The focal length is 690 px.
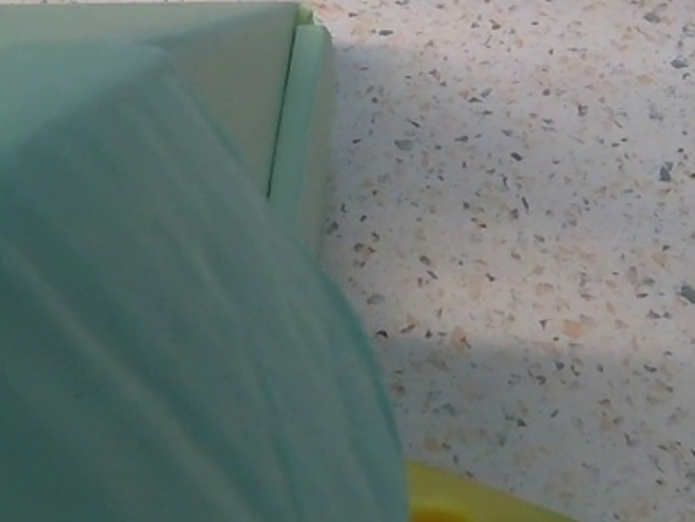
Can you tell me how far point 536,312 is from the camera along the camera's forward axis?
15.6 cm

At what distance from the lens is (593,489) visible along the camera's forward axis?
14.0cm

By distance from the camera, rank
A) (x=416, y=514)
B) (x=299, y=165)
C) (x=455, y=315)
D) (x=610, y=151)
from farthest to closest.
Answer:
(x=610, y=151), (x=455, y=315), (x=299, y=165), (x=416, y=514)

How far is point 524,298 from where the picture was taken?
15.7 cm

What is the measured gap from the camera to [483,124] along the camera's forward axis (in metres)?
0.179

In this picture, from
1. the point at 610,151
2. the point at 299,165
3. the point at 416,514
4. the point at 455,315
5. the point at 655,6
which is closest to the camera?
the point at 416,514

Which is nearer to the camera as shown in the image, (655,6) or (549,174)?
(549,174)

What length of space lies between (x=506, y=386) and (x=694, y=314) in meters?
0.044

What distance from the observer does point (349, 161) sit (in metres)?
0.173

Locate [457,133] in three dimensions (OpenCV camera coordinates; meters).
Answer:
(0.028, -0.033, 0.177)

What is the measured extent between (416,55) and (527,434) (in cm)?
10.3

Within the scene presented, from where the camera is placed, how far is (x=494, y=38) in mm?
192

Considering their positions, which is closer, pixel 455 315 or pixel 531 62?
pixel 455 315

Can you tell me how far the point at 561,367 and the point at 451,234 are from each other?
37 mm

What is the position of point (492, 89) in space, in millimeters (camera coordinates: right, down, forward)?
(38, -45, 184)

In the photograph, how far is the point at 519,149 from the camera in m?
0.175

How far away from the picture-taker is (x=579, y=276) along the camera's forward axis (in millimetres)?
160

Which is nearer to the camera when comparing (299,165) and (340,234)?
(299,165)

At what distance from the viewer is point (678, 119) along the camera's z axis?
0.180 meters

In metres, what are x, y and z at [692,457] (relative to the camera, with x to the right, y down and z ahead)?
(0.066, 0.038, 0.143)

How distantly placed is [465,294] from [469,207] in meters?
0.023

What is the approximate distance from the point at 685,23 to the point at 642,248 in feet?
0.246
